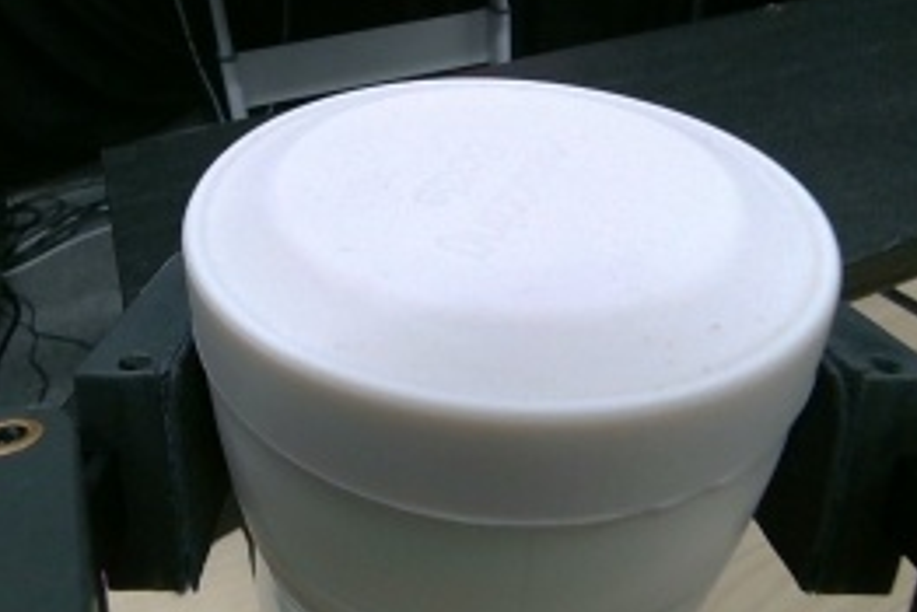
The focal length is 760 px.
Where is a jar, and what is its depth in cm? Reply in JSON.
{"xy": [512, 358], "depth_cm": 5.8}
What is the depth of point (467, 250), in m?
0.068
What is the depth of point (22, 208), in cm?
206.4
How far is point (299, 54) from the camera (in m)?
1.851
